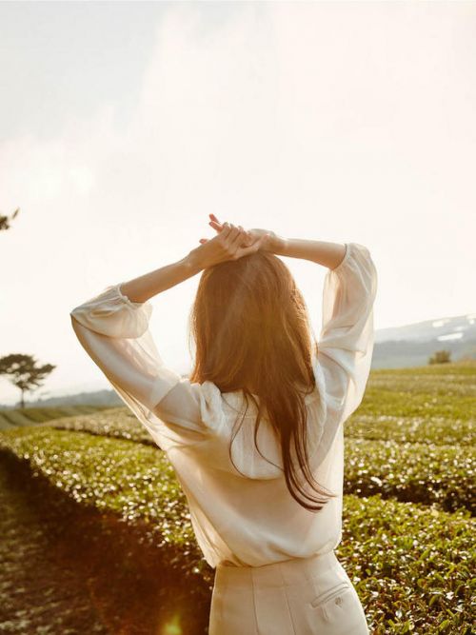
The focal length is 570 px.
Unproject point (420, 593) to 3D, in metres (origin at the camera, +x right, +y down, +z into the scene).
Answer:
(1.13, 1.71, 3.54)

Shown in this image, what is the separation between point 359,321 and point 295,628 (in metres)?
1.03

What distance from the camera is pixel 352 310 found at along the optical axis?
2.05m

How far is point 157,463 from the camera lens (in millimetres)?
9391

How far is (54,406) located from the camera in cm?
4656

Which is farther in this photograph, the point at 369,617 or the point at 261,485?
the point at 369,617

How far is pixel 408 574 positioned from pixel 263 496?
7.88 feet

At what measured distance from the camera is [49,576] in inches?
286

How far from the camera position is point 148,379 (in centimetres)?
179

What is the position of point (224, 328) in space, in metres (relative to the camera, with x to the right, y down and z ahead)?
(-0.04, 0.04, 1.83)

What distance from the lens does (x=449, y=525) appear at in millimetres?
4680

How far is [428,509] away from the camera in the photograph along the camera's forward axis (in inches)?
227

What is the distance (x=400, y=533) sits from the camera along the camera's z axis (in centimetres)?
459

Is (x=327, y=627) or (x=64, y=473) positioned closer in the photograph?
(x=327, y=627)

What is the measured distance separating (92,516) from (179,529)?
8.60 feet

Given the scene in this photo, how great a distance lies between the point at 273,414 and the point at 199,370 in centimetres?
30

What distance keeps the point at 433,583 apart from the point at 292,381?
258 centimetres

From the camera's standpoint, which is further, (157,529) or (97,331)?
(157,529)

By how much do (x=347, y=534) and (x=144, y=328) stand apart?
357cm

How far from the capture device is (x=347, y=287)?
2098 mm

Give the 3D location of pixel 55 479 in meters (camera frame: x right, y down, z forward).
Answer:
(-3.28, 2.91, 10.25)

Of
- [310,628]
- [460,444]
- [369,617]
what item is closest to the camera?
[310,628]

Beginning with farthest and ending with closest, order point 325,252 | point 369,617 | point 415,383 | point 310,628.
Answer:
1. point 415,383
2. point 369,617
3. point 325,252
4. point 310,628
